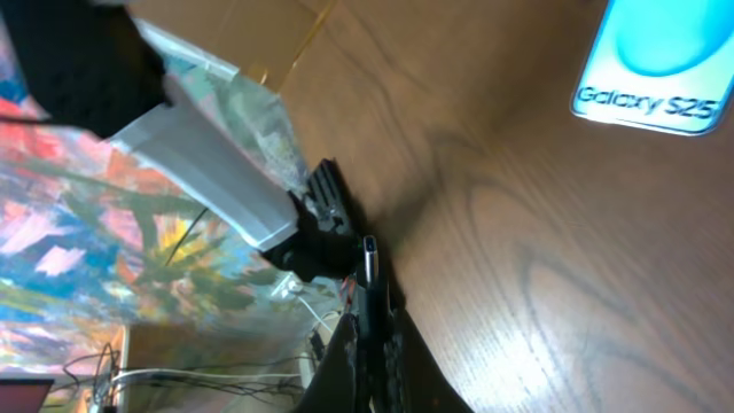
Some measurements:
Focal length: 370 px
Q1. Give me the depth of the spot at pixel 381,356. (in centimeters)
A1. ~8.4 centimeters

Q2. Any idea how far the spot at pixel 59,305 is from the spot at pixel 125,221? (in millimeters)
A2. ~456 millimeters

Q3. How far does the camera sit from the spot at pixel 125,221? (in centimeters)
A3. ~107.3 centimeters

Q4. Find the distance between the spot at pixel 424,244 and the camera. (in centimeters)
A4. ~47.5 centimeters

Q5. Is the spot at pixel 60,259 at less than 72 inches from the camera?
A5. Yes

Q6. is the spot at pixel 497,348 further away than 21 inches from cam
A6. No

